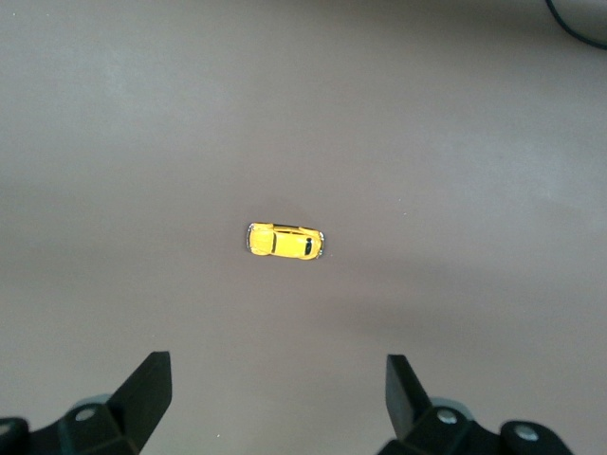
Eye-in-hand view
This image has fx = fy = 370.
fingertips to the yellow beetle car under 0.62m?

Yes

